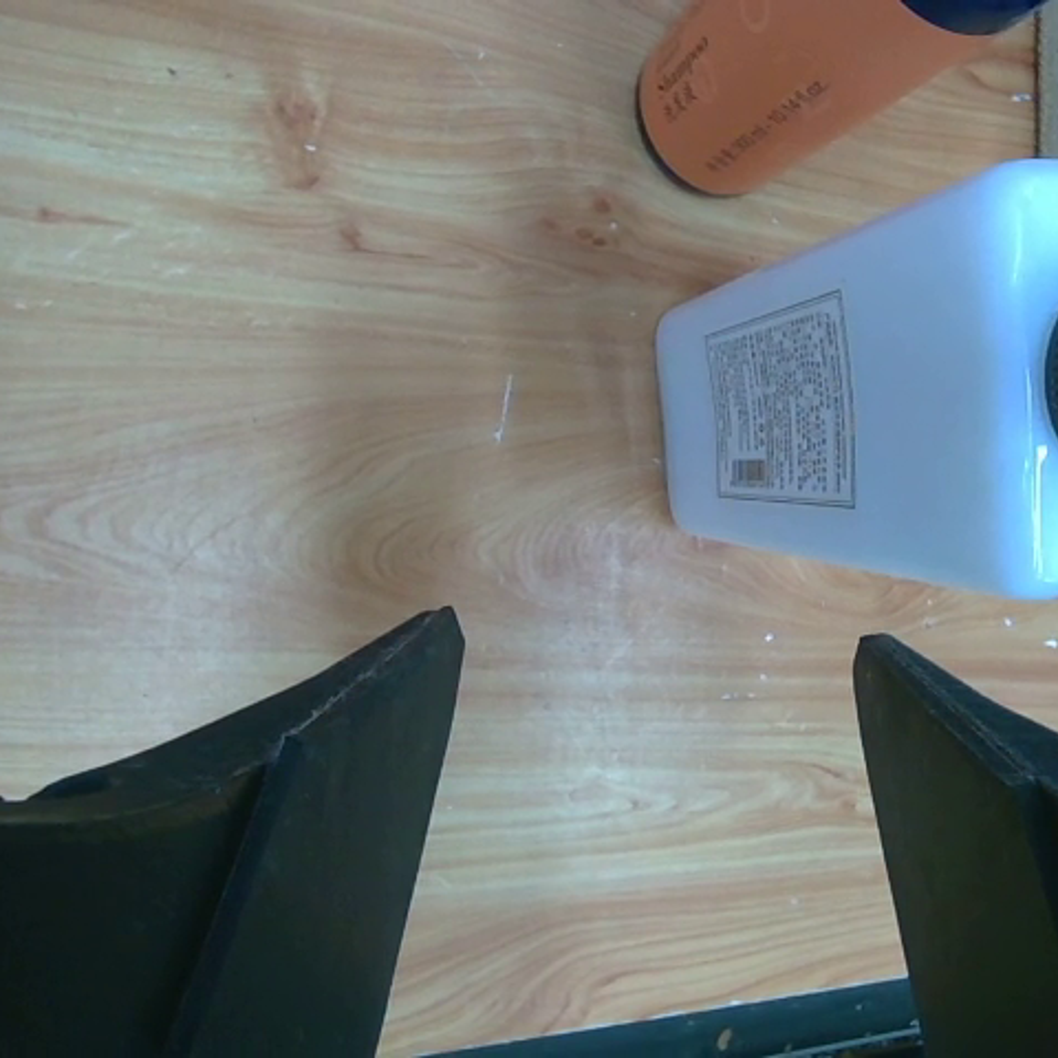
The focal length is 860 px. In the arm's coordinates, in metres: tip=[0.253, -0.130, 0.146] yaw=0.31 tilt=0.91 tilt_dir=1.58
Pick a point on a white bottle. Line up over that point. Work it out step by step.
White bottle: pixel (873, 413)
Where the gripper would land: (509, 584)
Offset right in the image ≈ 0.050 m
Offset up in the image ≈ 0.044 m
Image right, in the arm's axes = (cos(yaw), sin(yaw)) = (cos(0.31), sin(0.31)) = (0.952, 0.305)
Image up, in the arm's axes = (-sin(yaw), cos(yaw)) = (-0.305, 0.952)
Move = offset right × image right + offset up × image up = 0.050 × (0.952, 0.305) + 0.044 × (-0.305, 0.952) = (0.034, 0.057) m
Target = tip + move = (0.253, -0.130) + (0.034, 0.057) = (0.287, -0.073) m
Length of the move = √(0.034² + 0.057²) = 0.066 m
Lined up already (within 0.02 m)? 0.066 ≥ 0.02, so no
